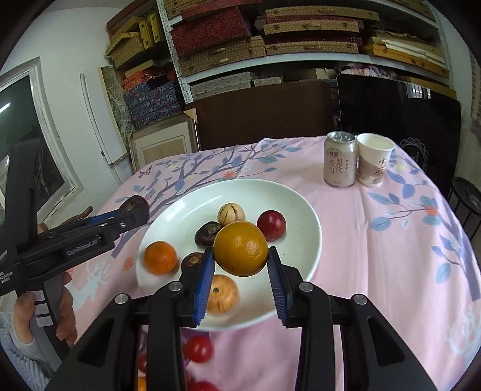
**Which would a lidar pulse from the camera bounce back from later: the big orange at (x=241, y=250) or the dark purple fruit at (x=204, y=238)?**
the dark purple fruit

**To drag a cursor across this photo from the dark purple fruit at (x=204, y=238) to the paper cup, which way would you move the mouse, left or right?**
right

**Splitting the picture with one vertical line so the big orange at (x=241, y=250) and the paper cup land on different sides, which side gets the big orange at (x=241, y=250): left or right?**
left

